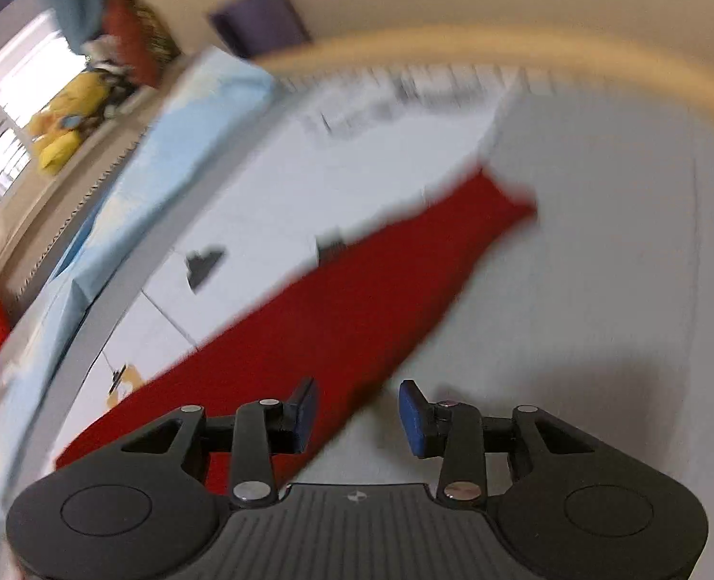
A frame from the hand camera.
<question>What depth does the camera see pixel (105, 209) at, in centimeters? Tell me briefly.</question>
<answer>In this image, the depth of pixel (105, 209) is roughly 55.8 centimeters.</answer>
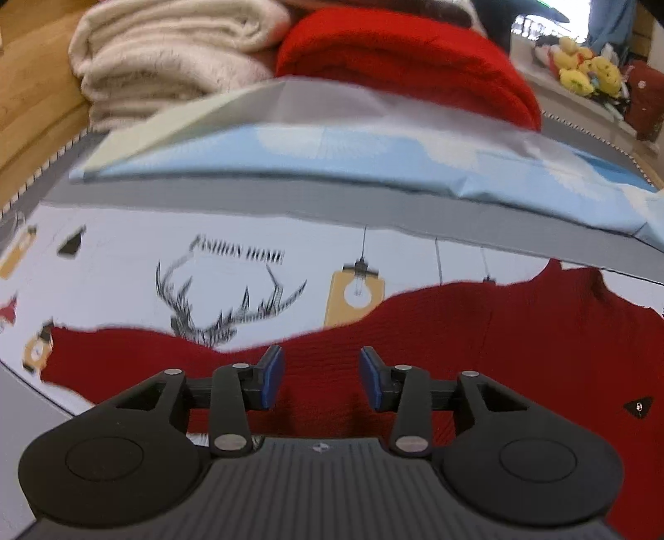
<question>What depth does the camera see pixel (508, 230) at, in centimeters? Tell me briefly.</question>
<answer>In this image, the depth of pixel (508, 230) is roughly 40.2 centimeters.</answer>
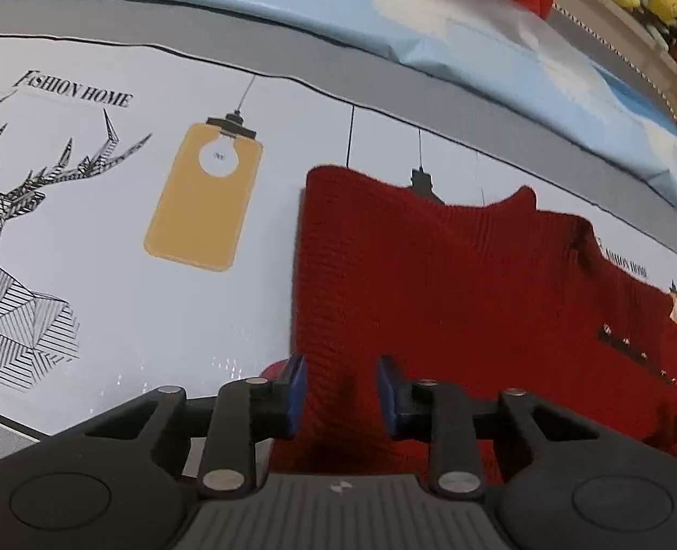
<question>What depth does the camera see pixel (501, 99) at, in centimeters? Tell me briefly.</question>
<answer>In this image, the depth of pixel (501, 99) is roughly 44.1 centimeters.</answer>
